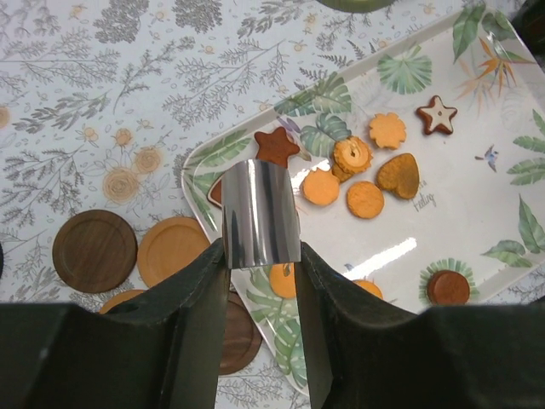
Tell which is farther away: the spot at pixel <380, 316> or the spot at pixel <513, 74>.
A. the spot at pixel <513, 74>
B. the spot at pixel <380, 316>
A
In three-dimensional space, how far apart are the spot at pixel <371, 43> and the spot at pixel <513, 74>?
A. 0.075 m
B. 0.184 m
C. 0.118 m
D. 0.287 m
B
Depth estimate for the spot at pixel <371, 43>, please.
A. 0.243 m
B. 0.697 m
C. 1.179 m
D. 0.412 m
D
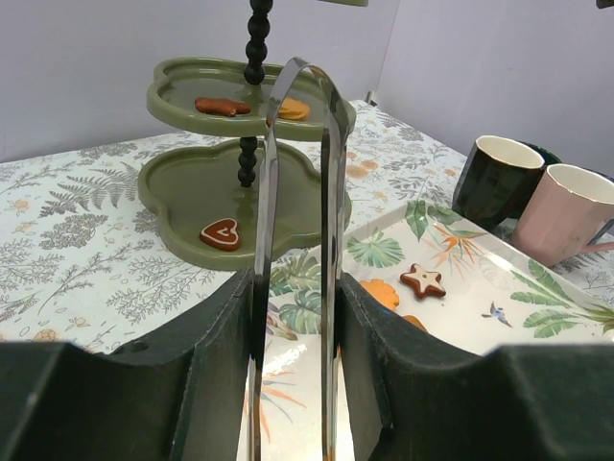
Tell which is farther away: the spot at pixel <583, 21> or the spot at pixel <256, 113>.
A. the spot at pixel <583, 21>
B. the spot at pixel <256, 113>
A
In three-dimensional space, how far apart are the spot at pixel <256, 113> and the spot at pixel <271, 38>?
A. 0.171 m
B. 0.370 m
B
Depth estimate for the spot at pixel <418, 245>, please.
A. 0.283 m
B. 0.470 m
B
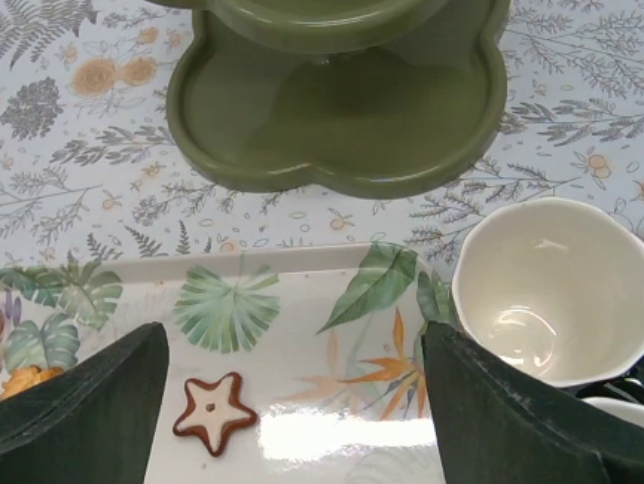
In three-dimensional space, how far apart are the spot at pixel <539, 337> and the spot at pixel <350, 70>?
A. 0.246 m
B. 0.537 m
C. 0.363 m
A
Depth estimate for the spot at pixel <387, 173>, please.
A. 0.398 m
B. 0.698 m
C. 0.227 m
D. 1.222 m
A
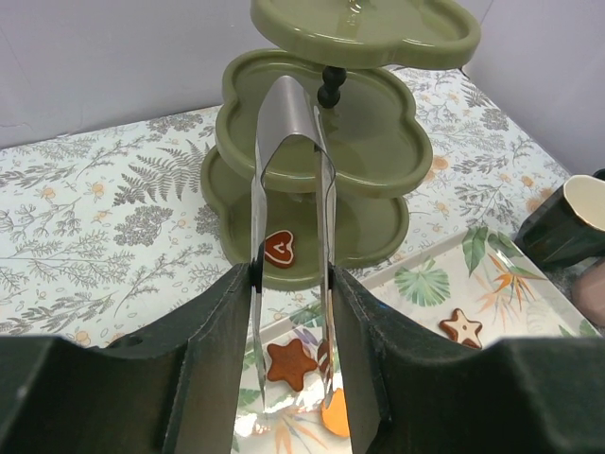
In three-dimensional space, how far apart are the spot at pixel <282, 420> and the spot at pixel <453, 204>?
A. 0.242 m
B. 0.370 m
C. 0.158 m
B
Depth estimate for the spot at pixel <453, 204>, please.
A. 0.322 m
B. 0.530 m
B
